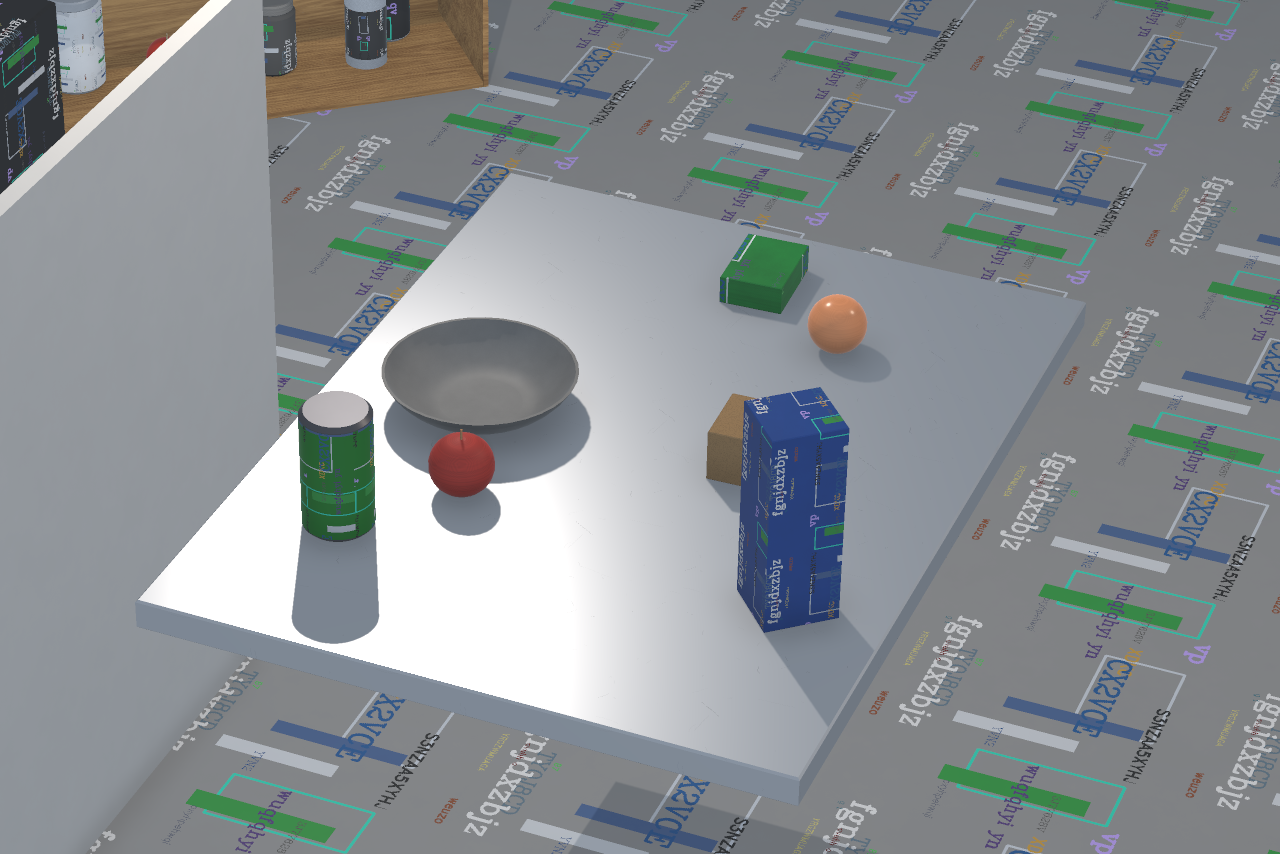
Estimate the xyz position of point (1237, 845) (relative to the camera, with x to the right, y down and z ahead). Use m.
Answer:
(0.631, 0.442, 4.192)

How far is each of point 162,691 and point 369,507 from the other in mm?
807

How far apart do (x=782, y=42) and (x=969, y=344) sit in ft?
6.26

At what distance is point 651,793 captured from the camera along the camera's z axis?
4.25 m

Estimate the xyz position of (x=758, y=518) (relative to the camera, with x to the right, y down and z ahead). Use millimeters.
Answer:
(101, 78, 3370)

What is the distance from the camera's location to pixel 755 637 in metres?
3.41

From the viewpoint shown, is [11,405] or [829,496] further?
[11,405]

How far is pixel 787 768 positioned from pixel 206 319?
1.11 metres

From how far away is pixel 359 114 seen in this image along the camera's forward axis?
5453 millimetres

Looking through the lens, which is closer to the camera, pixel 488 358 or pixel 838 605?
pixel 838 605

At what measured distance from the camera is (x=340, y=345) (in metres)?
4.97

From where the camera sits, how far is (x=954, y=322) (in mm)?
3831

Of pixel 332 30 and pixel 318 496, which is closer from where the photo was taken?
pixel 318 496

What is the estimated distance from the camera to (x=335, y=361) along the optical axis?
16.196ft

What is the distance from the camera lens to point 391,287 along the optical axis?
200.11 inches

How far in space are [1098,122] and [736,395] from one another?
1964 mm

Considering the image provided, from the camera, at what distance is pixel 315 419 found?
11.332 feet
